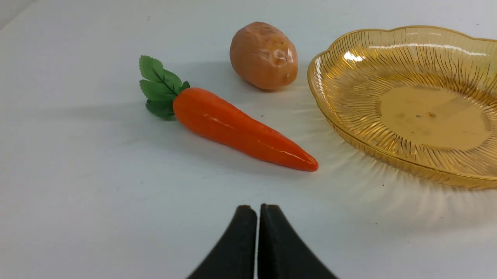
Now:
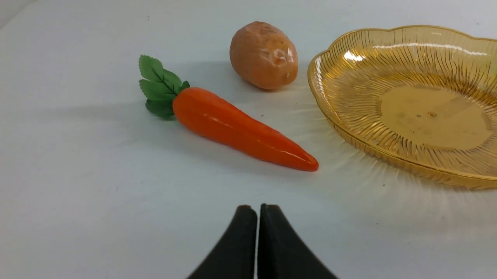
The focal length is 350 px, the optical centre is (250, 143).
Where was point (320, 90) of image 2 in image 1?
[320, 91]
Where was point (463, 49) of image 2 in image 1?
[462, 50]
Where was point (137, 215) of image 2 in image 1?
[137, 215]
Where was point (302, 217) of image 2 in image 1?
[302, 217]
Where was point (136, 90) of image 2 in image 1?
[137, 90]
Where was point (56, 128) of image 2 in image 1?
[57, 128]
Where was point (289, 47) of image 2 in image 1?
[289, 47]
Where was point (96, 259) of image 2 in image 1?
[97, 259]
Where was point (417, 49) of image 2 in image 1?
[417, 49]
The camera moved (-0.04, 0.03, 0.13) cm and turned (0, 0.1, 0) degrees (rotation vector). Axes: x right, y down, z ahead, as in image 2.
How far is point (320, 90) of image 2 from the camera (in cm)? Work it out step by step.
Match in image 1: (320, 91)
Lens distortion: small
Corrected for the turn = (320, 91) rotated by (0, -0.1, 0) degrees = (319, 91)
Parallax in x = 319 - 320 = -1 px, too small to triangulate
Depth by eye ≈ 33.1 cm
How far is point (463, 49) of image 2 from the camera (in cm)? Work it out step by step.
Match in image 1: (462, 50)
Lens distortion: small
Corrected for the turn = (462, 50) rotated by (0, -0.1, 0) degrees = (461, 50)
Parallax in x = 461 - 463 = -2 px, too small to triangulate
Depth by eye ≈ 39.2 cm
